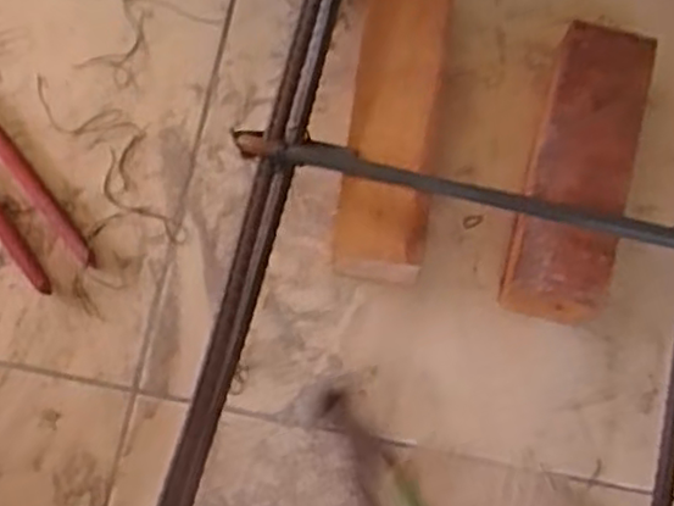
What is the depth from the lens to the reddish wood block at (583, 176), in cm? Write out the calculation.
Opposite edges: (612, 27), (544, 319)
Real size across the line of sight ≈ 20.0 cm
Size in pixels = sqrt((612 - 544)^2 + (319 - 27)^2) = 300 px
Focal length ≈ 790 px
Depth = focal length * real size / size in pixels = 790 * 20.0 / 300 = 52.7 cm
